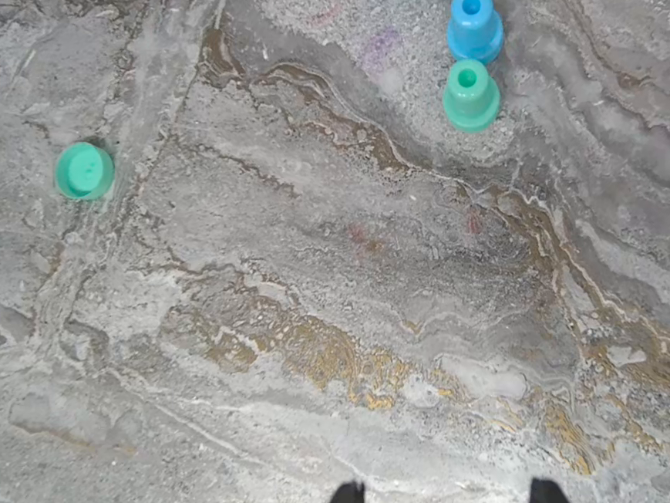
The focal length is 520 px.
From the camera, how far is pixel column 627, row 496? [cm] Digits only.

20.5

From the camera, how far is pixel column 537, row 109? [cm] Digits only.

22.4

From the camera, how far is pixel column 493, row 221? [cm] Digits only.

22.9

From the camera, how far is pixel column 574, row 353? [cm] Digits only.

21.4

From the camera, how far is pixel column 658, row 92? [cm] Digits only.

20.6

